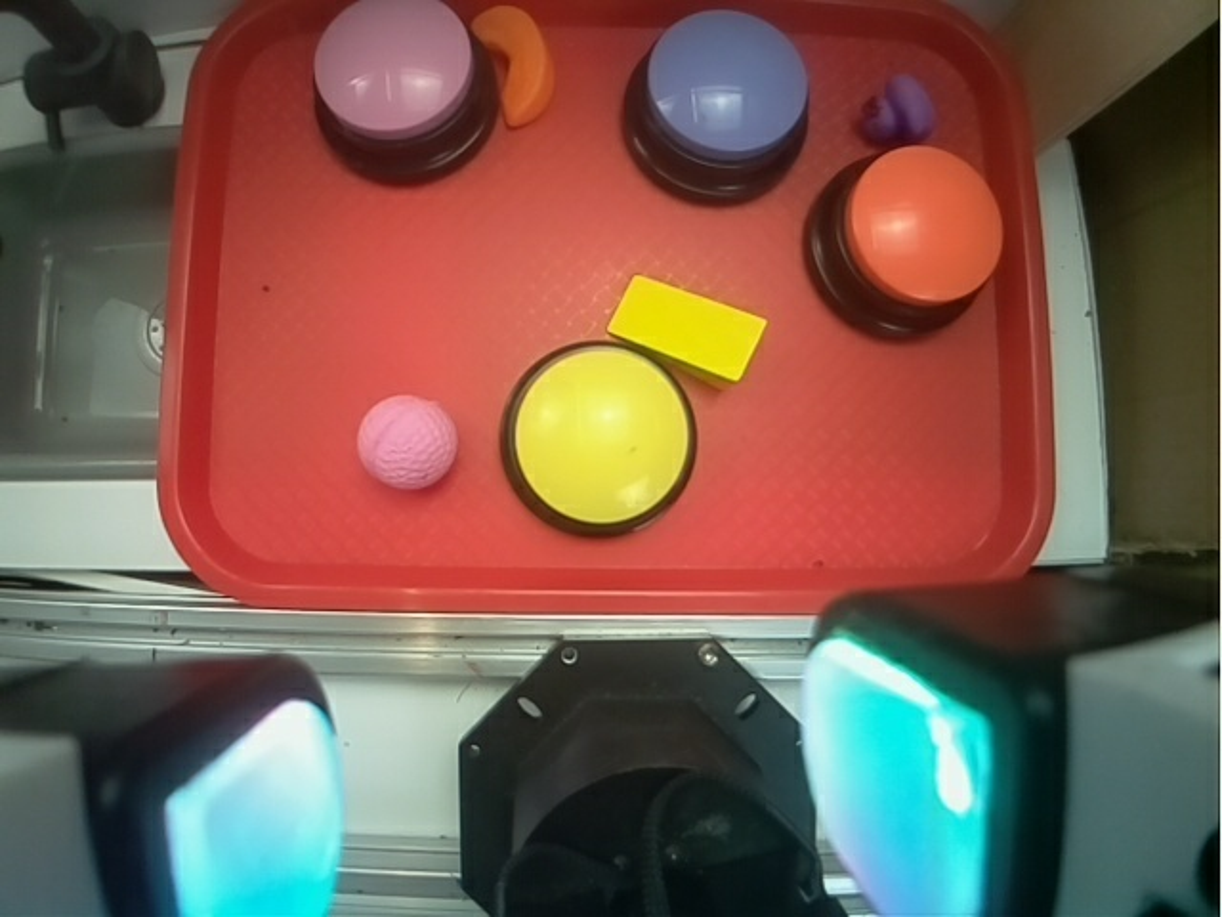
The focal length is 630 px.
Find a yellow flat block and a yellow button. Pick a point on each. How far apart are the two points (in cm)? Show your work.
Yellow flat block: pixel (688, 325), depth ≈ 28.2 cm
Yellow button: pixel (596, 436), depth ≈ 25.5 cm
Offset across the image ≈ 6.6 cm
Depth offset = 28.2 - 25.5 = 2.7 cm
Straight-line distance = √(offset across the image² + depth offset²) = √(6.6² + 2.7²) = 7.1 cm
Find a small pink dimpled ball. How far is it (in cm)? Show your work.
Location: (405, 440)
Opposite edges: (358, 443), (457, 443)
Size in pixels = 457 - 358 = 99 px
Actual size ≈ 4.0 cm
Depth = focal length × actual size / size in pixels = 630 × 4.0 / 99 = 25.5 cm
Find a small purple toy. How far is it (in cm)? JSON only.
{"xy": [896, 107], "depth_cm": 28.7}
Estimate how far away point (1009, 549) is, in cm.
28.9
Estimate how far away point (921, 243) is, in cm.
26.4
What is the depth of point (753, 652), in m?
0.284
